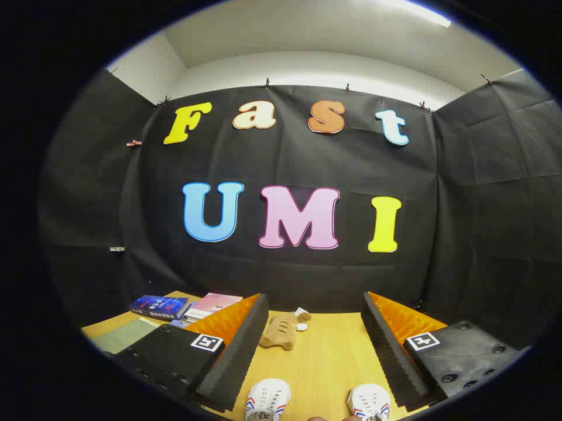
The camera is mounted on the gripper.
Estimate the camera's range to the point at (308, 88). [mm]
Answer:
Along the camera's viewing axis, the point at (308, 88) is 949 millimetres out.
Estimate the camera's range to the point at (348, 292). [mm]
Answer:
Along the camera's viewing axis, the point at (348, 292) is 807 millimetres out.
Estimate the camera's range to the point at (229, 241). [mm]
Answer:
Along the camera's viewing axis, the point at (229, 241) is 896 millimetres out.
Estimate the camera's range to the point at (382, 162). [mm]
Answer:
Along the camera's viewing axis, the point at (382, 162) is 871 millimetres out.
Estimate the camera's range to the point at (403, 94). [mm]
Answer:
Along the camera's viewing axis, the point at (403, 94) is 946 millimetres out.
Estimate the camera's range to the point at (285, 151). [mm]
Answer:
Along the camera's viewing axis, the point at (285, 151) is 906 millimetres out.
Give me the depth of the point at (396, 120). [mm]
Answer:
The estimated depth of the point at (396, 120) from the camera is 882 millimetres.
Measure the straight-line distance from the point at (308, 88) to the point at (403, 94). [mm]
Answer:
The actual distance between the point at (308, 88) and the point at (403, 94) is close to 724 millimetres.
